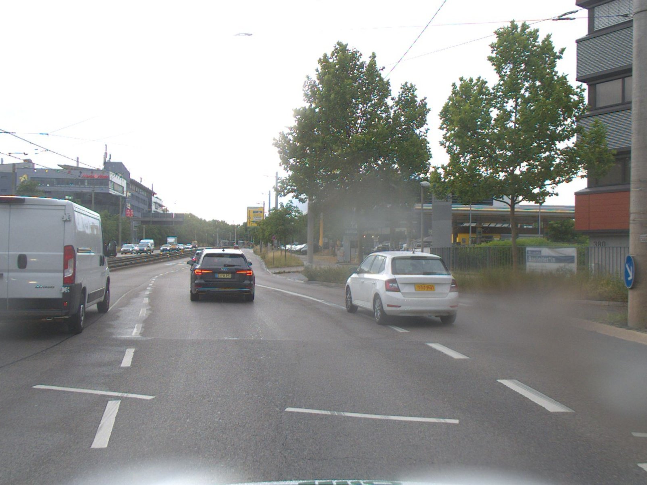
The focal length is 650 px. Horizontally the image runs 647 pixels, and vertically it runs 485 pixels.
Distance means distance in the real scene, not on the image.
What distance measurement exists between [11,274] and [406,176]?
74.4ft

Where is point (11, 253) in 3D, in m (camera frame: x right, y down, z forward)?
(-4.79, 0.16, 9.96)

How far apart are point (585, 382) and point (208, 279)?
11238 mm

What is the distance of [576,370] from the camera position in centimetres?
844

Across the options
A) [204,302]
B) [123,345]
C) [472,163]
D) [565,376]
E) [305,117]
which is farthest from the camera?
[305,117]

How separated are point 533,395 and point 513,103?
55.6 feet

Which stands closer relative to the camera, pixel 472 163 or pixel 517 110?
pixel 517 110

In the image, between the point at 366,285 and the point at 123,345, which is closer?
the point at 123,345

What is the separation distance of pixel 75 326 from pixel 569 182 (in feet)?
54.4

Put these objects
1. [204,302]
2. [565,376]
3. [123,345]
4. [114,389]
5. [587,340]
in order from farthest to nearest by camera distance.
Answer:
[204,302] > [587,340] > [123,345] > [565,376] > [114,389]

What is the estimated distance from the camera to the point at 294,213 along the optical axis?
62.2 metres

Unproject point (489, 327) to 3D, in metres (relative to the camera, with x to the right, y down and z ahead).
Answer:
(3.27, 1.59, 12.91)

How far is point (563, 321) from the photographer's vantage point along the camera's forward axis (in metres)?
14.0

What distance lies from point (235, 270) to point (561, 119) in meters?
11.6

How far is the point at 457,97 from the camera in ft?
68.7

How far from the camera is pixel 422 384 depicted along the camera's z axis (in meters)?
7.48

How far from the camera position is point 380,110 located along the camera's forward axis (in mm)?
30264

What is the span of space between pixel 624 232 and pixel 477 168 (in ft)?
51.1

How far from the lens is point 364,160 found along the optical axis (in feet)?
94.1

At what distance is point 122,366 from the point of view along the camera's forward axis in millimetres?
8460

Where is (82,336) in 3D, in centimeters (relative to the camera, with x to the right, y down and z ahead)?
(-415, 155, 1119)

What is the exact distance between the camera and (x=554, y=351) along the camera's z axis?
9940 mm

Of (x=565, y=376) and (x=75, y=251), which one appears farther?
(x=75, y=251)
